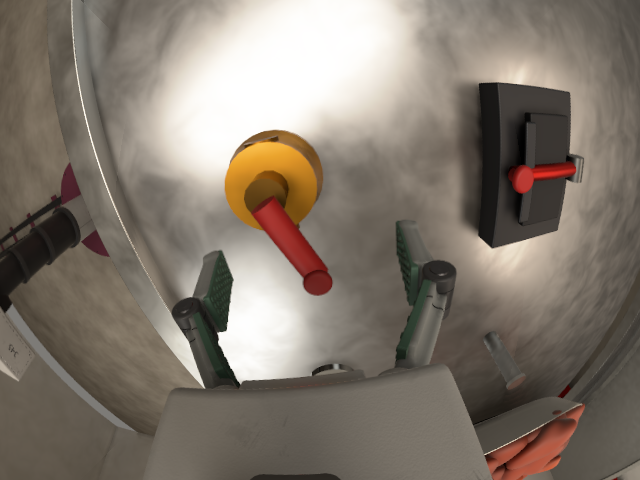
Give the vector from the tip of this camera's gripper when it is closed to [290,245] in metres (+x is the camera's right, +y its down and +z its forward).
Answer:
(-0.012, -0.007, 0.002)

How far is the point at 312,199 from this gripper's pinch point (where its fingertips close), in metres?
0.050

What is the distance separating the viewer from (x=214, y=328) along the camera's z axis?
12.2 centimetres

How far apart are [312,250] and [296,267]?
0.050 feet

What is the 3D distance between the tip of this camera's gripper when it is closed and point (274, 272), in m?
0.115

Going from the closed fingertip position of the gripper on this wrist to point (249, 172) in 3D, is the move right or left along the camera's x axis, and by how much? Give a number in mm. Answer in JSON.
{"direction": "left", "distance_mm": 44}

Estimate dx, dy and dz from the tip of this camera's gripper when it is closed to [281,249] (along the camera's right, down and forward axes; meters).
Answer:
(-0.018, -0.004, 0.005)

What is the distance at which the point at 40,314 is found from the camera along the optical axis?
148.5 cm

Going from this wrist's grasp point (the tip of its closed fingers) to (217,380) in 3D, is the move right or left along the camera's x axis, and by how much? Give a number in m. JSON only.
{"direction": "left", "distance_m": 0.030}

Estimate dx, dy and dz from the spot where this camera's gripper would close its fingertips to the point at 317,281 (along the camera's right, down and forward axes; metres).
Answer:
(0.004, 0.017, 0.011)

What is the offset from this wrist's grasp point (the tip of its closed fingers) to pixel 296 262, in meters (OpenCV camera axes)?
(-0.009, 0.004, 0.008)

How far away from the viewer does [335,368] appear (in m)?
0.335

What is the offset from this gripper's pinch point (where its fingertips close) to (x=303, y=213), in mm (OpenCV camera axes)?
(-6, -30, 36)

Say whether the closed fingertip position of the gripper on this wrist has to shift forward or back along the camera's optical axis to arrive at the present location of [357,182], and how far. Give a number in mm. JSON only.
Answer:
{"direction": "forward", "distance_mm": 65}

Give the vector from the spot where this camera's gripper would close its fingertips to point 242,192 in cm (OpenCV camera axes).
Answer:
(-5.0, -4.5, 2.6)

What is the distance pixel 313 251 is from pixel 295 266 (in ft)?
0.050

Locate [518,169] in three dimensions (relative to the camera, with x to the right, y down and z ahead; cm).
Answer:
(16.0, -5.7, 16.5)

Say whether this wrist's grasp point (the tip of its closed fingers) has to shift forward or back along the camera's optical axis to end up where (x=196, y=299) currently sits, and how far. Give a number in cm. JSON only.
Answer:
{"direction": "back", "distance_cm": 4.3}

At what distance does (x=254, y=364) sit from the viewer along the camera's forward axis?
33.9 centimetres

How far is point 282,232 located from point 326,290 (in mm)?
50
